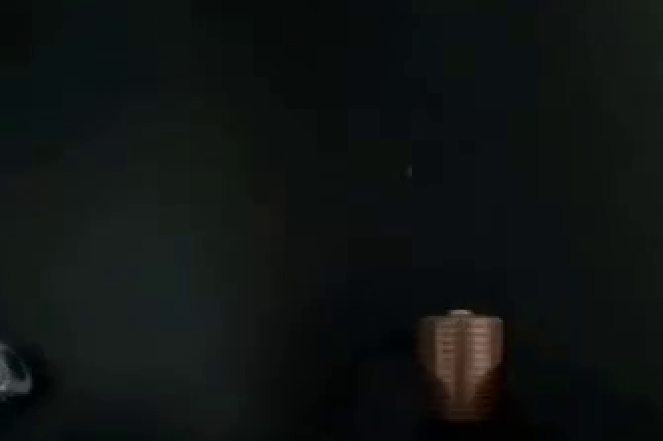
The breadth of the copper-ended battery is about 0.5 in.
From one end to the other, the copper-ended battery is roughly 0.7 in.
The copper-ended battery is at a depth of 3.9 in.
